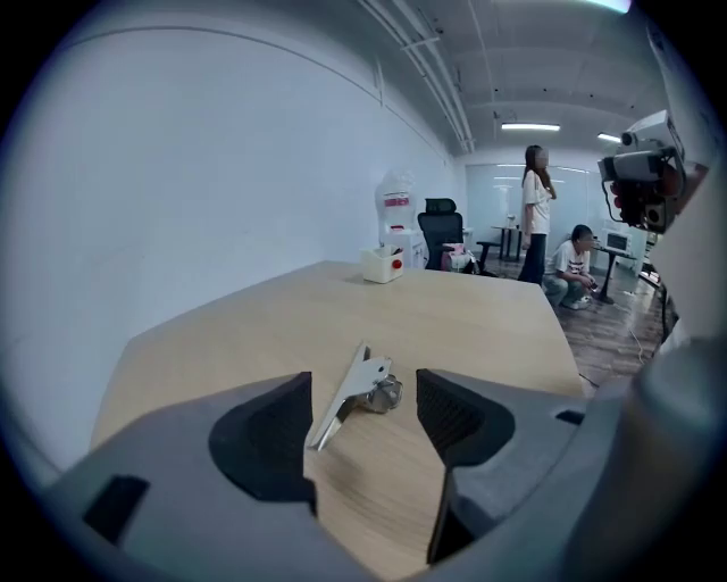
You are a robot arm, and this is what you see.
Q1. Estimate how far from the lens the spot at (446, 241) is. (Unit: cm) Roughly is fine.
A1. 160 cm

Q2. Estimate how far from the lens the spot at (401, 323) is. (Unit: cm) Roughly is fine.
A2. 34 cm

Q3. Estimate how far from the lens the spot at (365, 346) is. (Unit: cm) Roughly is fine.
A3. 28 cm

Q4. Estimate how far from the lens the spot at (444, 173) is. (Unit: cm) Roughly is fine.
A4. 289 cm

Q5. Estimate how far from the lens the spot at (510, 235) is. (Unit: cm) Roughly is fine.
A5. 330 cm

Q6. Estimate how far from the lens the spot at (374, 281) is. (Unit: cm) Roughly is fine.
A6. 57 cm

